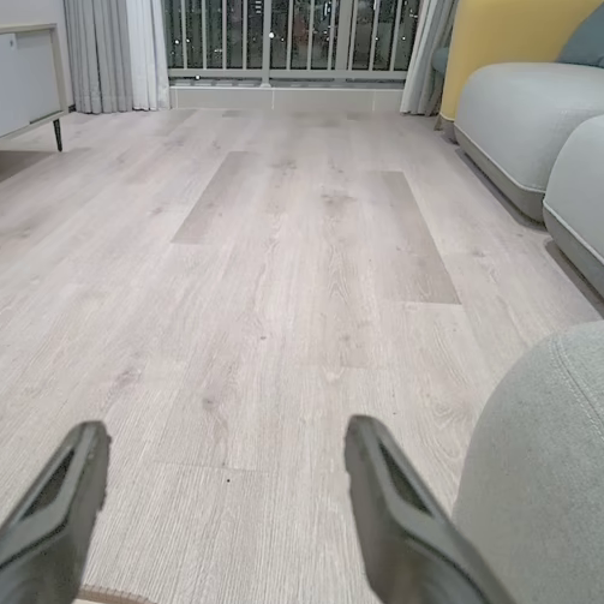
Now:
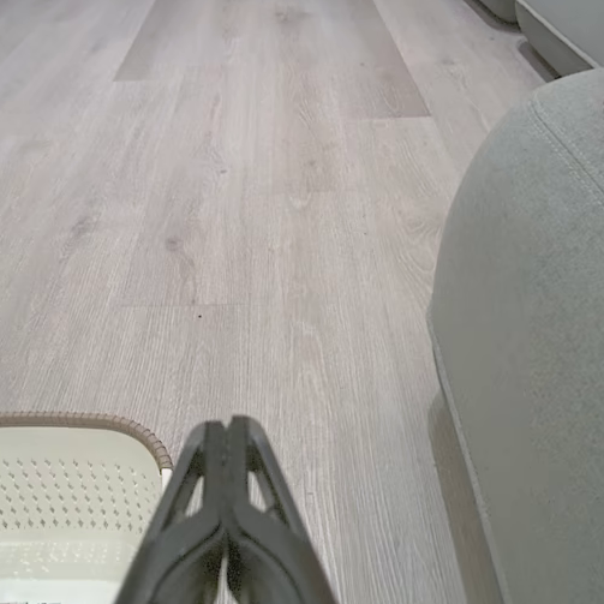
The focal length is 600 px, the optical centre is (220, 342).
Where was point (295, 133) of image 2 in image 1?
[334, 309]
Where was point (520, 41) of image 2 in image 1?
[546, 240]
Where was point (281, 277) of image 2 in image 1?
[311, 454]
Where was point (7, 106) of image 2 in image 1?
[71, 254]
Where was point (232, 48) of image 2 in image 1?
[281, 222]
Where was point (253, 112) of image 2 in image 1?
[296, 284]
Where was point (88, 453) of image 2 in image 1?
out of view
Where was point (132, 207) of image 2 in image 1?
[174, 364]
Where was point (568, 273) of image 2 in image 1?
[591, 528]
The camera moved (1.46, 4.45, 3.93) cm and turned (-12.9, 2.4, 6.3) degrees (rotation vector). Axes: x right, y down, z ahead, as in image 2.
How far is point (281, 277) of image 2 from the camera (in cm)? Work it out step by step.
Match in image 1: (311, 454)
Lens distortion: small
Corrected for the turn = (311, 454) rotated by (12.9, -2.4, -6.3) degrees = (288, 309)
Shift in y = 309 - 277 = 32 px
Pixels from centre = 309 - 342 = -33 px
Depth = (focal length * move down - pixels from centre * move ahead) / shift = (600 * 4.45 - (-33) * 3.93) / 32 = (2670 - (-129.69)) / 32 = 2799.69 / 32 = 87.5 cm
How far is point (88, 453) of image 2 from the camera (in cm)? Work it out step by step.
Match in image 1: out of view, so can't triangulate
Estimated depth ~ 52.4 cm
